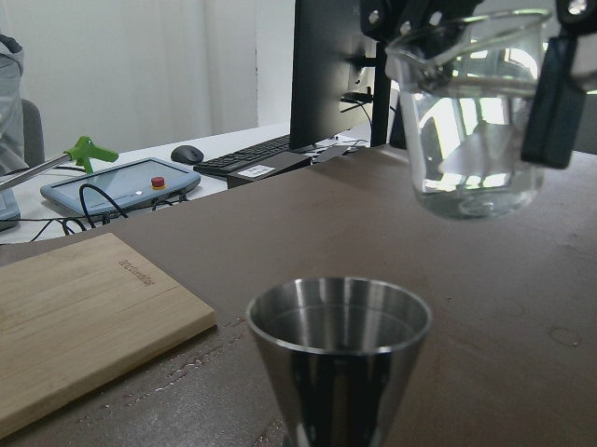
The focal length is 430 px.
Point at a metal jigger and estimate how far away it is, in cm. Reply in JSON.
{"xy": [339, 339], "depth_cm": 13.3}
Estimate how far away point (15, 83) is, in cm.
115.2
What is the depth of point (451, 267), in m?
0.539
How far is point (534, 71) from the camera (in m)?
0.163
